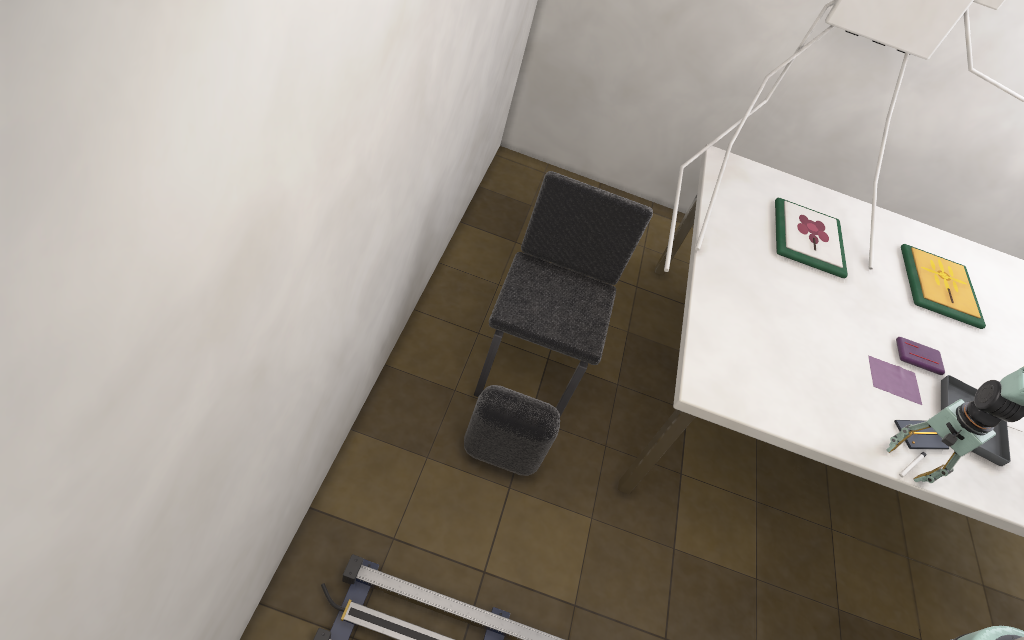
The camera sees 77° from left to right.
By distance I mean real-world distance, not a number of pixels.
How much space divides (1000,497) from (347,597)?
197.9 cm

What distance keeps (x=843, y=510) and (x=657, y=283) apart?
1307 millimetres

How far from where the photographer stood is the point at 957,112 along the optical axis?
2.931 metres

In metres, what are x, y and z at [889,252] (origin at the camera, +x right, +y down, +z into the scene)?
(1.533, -0.274, 2.595)

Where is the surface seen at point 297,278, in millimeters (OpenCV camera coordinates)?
(-417, -81, 1241)

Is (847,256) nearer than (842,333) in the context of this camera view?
No

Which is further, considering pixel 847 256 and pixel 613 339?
pixel 613 339

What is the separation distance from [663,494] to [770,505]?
45.9cm

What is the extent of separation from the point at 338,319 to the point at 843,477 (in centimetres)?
225.7

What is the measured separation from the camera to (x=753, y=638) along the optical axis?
86.20 inches

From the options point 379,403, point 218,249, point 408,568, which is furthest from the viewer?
point 379,403

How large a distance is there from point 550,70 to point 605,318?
1.590 m

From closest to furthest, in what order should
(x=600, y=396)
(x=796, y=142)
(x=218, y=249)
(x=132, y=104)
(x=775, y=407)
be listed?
1. (x=132, y=104)
2. (x=218, y=249)
3. (x=775, y=407)
4. (x=600, y=396)
5. (x=796, y=142)

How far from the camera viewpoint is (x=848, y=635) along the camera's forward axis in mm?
2277

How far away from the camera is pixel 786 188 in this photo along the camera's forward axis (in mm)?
2726

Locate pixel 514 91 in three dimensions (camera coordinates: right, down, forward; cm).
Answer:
(1.3, -122.6, 342.9)

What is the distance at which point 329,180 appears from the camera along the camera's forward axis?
1220 mm

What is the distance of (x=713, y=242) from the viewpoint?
2.361m

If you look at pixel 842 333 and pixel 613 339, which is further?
pixel 613 339

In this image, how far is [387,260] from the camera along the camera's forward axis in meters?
1.940

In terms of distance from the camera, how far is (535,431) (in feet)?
7.008

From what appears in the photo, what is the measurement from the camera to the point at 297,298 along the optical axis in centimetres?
128.2

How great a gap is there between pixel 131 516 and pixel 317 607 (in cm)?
116.8
